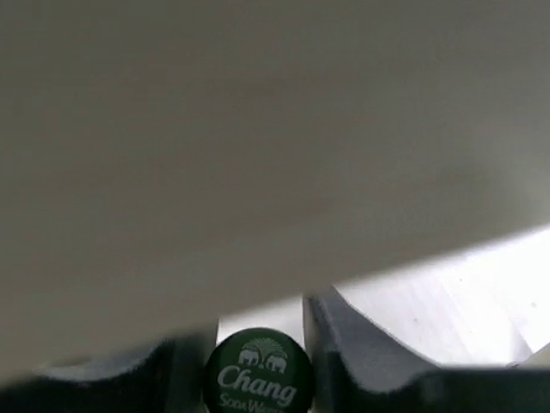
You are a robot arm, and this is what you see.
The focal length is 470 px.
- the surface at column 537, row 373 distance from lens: 3.2 centimetres
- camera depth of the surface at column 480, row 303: 33.2 centimetres
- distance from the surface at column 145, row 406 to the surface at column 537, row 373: 6.1 centimetres
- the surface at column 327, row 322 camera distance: 9.9 centimetres
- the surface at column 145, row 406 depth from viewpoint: 7.5 centimetres
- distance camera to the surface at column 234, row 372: 10.0 centimetres
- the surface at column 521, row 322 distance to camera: 39.8 centimetres
